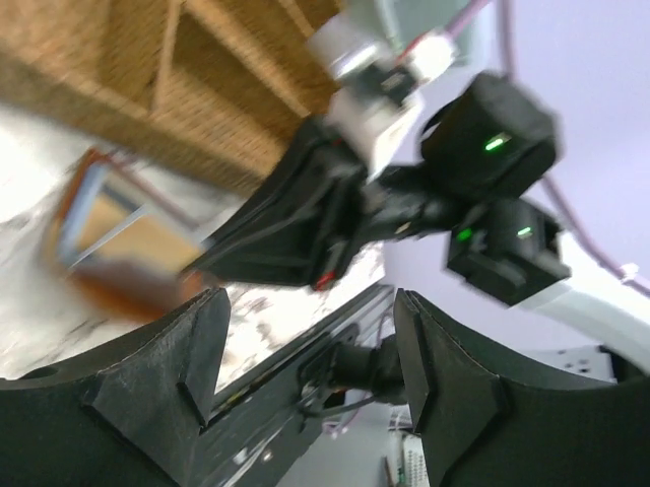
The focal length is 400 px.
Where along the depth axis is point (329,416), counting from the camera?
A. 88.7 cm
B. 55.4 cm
B
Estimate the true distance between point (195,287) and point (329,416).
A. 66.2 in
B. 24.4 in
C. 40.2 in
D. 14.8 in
D
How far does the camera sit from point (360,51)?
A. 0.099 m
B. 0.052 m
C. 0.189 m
C
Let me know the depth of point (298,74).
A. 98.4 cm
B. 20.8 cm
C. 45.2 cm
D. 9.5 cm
C
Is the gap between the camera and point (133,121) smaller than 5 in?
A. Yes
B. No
B
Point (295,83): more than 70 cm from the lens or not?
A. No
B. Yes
A
